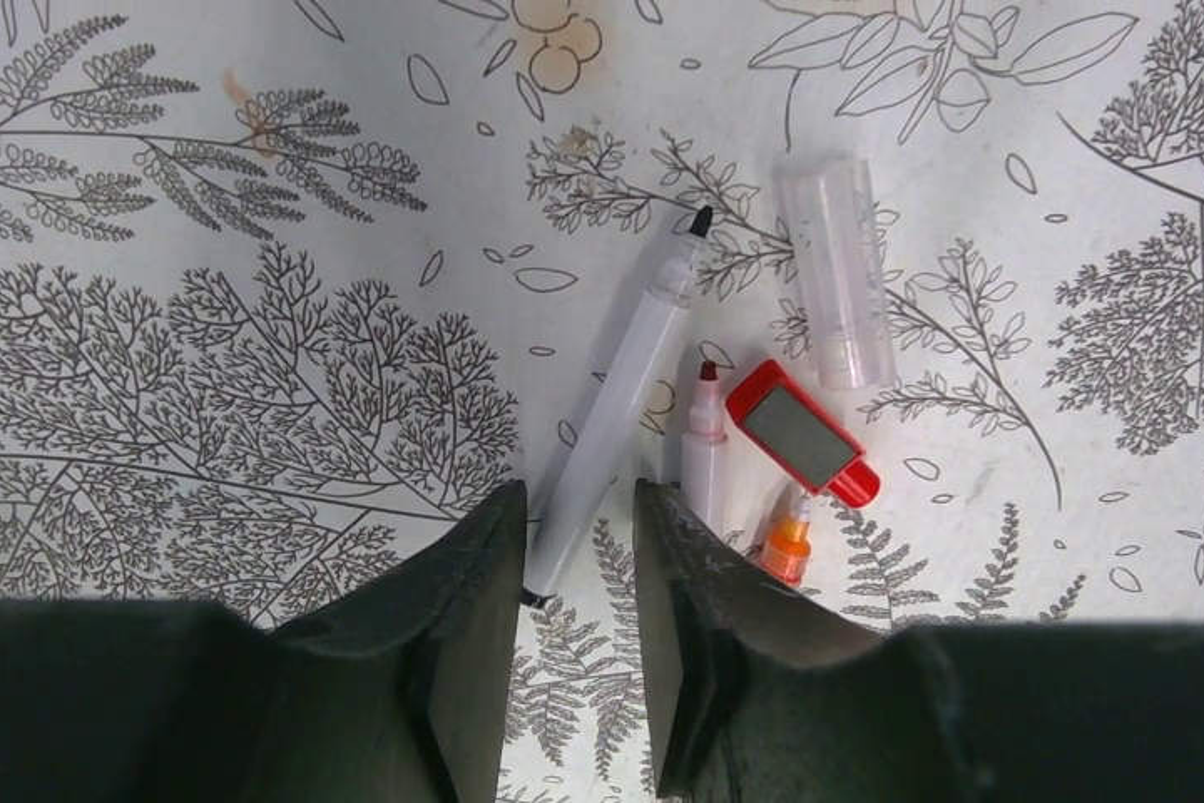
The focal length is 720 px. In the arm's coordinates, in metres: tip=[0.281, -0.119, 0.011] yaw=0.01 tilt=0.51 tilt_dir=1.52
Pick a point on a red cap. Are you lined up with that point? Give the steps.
Red cap: at (801, 442)
Going straight down, the gripper lands at: (577, 495)
Gap right in the picture ≈ 0.042 m
Gap up in the picture ≈ 0.017 m
Picture right, in the arm's axes = (cos(yaw), sin(yaw)) = (cos(0.01), sin(0.01)) = (1.000, 0.010)
Picture up, in the arm's axes = (-sin(yaw), cos(yaw)) = (-0.010, 1.000)
Move = gap right × picture right + gap up × picture up = 0.042 × (1.000, 0.010) + 0.017 × (-0.010, 1.000) = (0.042, 0.017) m
Target = tip + move = (0.281, -0.119) + (0.042, 0.017) = (0.323, -0.102) m
Length of the move = √(0.042² + 0.017²) = 0.045 m
Lined up (within 0.02 m)? 0.045 ≥ 0.02, so no
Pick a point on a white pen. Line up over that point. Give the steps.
White pen: at (619, 378)
Going straight down, the gripper lands at: (577, 495)
Gap right in the picture ≈ 0.008 m
Gap up in the picture ≈ 0.026 m
Picture right, in the arm's axes = (cos(yaw), sin(yaw)) = (cos(0.01), sin(0.01)) = (1.000, 0.010)
Picture up, in the arm's axes = (-sin(yaw), cos(yaw)) = (-0.010, 1.000)
Move = gap right × picture right + gap up × picture up = 0.008 × (1.000, 0.010) + 0.026 × (-0.010, 1.000) = (0.008, 0.026) m
Target = tip + move = (0.281, -0.119) + (0.008, 0.026) = (0.289, -0.093) m
Length of the move = √(0.008² + 0.026²) = 0.027 m
Already lined up (within 0.02 m)? 0.027 ≥ 0.02, so no
